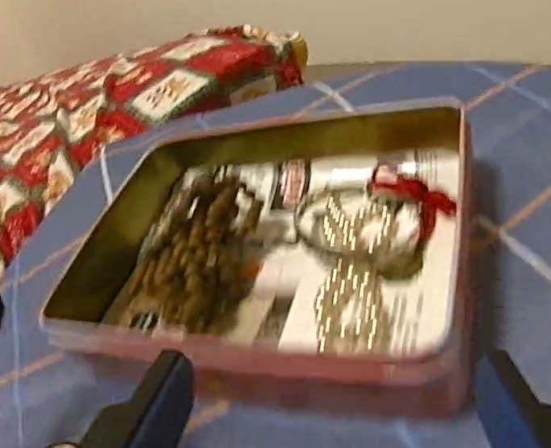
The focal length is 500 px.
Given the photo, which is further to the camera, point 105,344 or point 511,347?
point 105,344

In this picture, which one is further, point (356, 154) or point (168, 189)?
point (168, 189)

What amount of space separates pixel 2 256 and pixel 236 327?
269mm

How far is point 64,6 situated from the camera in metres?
1.896

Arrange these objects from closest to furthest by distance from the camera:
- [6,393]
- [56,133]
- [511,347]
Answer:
[511,347] < [6,393] < [56,133]

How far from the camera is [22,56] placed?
220.0 cm

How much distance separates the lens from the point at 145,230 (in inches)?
12.09

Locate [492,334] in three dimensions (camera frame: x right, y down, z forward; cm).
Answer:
(8.8, 4.5, 18.5)

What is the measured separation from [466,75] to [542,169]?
0.114 metres

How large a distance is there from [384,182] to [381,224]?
2.3cm

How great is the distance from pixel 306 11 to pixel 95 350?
4.743 feet

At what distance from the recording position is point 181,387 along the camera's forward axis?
0.108 metres

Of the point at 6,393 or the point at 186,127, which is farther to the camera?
the point at 186,127

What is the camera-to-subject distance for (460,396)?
0.535ft

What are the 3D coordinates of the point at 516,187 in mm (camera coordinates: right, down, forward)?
(125, -20, 235)

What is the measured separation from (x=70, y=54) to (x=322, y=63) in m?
1.287

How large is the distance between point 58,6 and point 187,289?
217.9cm

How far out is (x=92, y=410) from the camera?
231mm

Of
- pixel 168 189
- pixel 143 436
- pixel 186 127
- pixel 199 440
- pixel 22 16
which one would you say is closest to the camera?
pixel 143 436

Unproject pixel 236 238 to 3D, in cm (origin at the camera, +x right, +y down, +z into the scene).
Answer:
(-2.1, 0.8, 26.0)

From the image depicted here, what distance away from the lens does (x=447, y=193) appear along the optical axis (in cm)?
23.9

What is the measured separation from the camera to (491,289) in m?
0.201

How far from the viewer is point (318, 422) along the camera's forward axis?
186 mm
